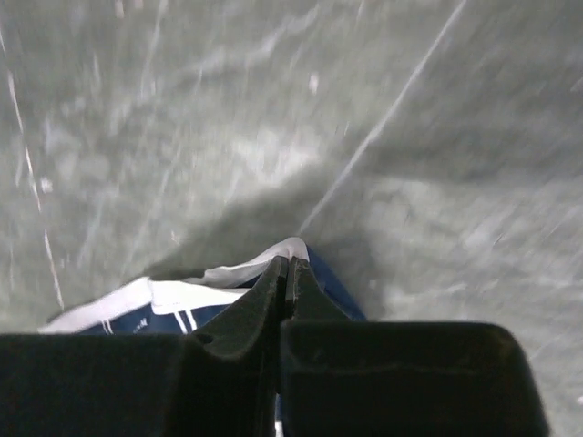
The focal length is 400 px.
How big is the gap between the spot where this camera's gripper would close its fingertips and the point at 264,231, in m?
0.068

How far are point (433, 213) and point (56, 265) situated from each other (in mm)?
251

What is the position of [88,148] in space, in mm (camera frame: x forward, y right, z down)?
(221, -111, -38)

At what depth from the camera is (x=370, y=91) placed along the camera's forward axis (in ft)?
0.540

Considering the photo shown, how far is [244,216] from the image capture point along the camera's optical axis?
214 mm

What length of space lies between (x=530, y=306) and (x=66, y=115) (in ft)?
0.853

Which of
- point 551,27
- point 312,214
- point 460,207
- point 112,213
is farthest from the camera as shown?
point 112,213

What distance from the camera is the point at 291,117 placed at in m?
0.180

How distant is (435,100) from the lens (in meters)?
0.159

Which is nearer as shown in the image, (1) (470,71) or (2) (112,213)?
(1) (470,71)

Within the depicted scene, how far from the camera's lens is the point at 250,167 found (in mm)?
198

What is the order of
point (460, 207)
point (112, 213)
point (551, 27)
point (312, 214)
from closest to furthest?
point (551, 27)
point (460, 207)
point (312, 214)
point (112, 213)

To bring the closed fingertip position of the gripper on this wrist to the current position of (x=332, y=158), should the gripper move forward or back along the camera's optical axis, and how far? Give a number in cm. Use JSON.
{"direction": "forward", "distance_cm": 3.5}

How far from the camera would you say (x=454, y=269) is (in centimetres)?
19.4

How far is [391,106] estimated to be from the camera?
6.51 inches

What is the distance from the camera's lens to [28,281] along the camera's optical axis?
0.297 meters

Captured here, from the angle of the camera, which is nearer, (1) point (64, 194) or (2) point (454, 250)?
(2) point (454, 250)

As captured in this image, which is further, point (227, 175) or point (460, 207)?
point (227, 175)

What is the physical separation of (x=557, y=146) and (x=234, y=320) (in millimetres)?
147

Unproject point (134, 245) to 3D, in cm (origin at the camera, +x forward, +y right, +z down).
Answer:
(24.8, -9.7, 1.7)

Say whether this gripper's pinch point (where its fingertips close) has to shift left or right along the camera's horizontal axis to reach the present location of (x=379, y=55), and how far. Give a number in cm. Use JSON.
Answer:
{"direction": "right", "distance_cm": 3.5}

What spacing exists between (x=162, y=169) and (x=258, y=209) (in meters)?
0.056

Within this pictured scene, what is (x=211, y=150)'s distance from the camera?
0.200 m

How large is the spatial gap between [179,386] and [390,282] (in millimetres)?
186

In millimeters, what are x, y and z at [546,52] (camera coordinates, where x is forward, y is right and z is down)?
(140, 94, -61)

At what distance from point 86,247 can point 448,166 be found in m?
0.225

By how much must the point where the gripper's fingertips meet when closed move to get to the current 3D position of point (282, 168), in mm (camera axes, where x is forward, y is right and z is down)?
(44, -5, -42)
